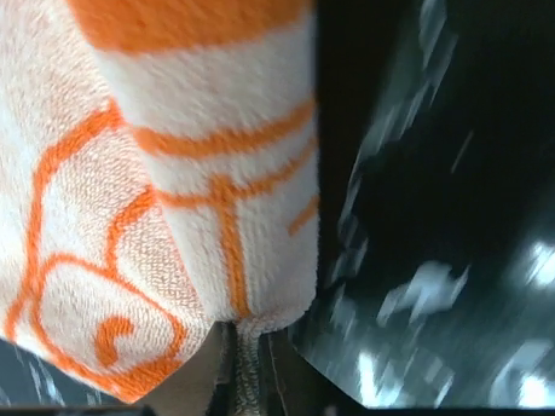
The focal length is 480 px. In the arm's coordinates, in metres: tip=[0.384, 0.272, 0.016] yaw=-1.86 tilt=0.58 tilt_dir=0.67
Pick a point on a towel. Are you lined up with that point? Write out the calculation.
Towel: at (104, 151)
Going straight down, the gripper lands at: (258, 314)
Error right in the image: about -0.041 m
Error up in the image: about 0.053 m
Image right, in the arm's axes = (cos(yaw), sin(yaw)) = (cos(-1.86), sin(-1.86)) = (-0.285, -0.958)
Image up, in the arm's axes = (-sin(yaw), cos(yaw)) = (0.958, -0.285)
Move = error right * image right + error up * image up = -0.041 * (-0.285, -0.958) + 0.053 * (0.958, -0.285) = (0.062, 0.024) m
Target = tip + move = (0.384, 0.272) + (0.062, 0.024) = (0.446, 0.296) m
Length of the move = sqrt(0.062^2 + 0.024^2) = 0.066 m
Lined up (within 0.02 m)? 0.066 >= 0.02, so no
